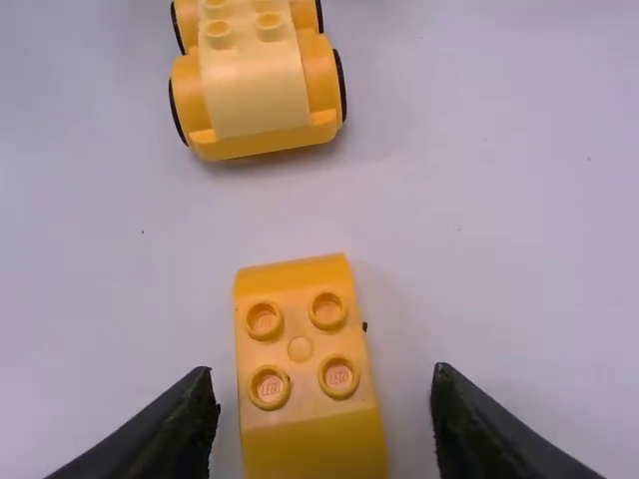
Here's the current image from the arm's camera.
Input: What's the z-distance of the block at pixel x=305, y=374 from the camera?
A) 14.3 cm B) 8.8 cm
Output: B) 8.8 cm
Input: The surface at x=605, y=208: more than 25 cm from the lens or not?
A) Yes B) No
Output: B) No
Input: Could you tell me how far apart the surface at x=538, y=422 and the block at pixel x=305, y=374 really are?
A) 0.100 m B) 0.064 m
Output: B) 0.064 m
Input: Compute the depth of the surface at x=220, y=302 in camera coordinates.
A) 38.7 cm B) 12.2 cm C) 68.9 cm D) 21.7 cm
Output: B) 12.2 cm
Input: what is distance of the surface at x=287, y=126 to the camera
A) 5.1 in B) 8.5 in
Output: A) 5.1 in
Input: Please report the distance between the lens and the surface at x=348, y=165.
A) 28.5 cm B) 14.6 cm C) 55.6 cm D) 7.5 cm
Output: B) 14.6 cm
